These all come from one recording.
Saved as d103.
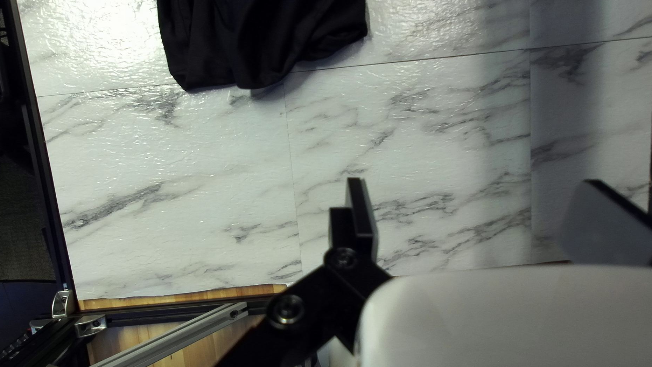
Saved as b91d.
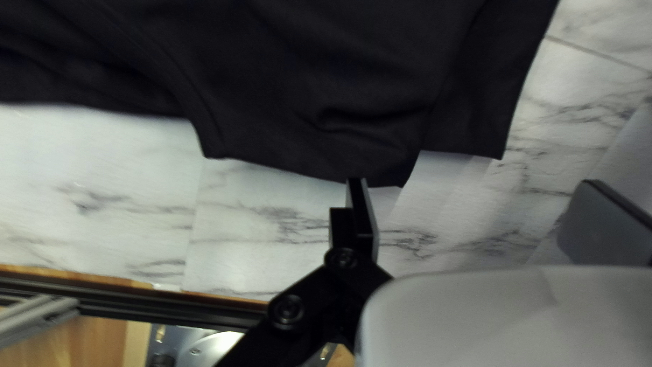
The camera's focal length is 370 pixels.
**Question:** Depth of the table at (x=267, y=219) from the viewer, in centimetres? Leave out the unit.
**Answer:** 30

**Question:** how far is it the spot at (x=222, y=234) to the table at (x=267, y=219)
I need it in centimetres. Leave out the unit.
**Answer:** 4

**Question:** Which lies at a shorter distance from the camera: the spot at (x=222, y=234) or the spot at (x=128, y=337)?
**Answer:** spot at (x=222, y=234)

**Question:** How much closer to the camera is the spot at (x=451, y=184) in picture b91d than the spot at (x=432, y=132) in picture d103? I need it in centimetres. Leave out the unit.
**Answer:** 17

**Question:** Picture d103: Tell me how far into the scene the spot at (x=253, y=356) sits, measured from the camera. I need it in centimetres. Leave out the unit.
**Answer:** 9

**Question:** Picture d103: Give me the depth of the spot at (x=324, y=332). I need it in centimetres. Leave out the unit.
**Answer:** 10

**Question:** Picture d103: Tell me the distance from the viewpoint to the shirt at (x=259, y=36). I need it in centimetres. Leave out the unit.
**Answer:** 43

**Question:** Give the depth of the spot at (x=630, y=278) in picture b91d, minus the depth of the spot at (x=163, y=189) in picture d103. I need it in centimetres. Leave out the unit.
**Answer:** -39

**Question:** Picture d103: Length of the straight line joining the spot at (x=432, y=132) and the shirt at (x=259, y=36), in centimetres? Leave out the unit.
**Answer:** 24

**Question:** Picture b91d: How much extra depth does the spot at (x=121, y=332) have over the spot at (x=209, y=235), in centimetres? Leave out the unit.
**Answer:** 5

